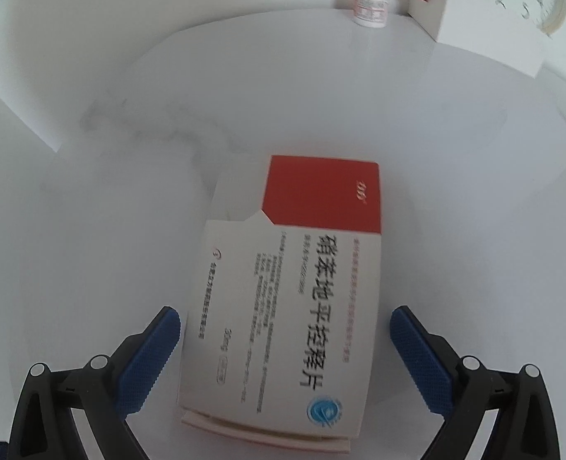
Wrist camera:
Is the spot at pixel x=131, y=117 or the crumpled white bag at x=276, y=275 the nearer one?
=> I don't see any crumpled white bag in this image.
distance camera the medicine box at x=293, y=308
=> around 9.1 centimeters
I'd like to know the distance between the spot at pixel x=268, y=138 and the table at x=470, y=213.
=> around 12.7 centimeters
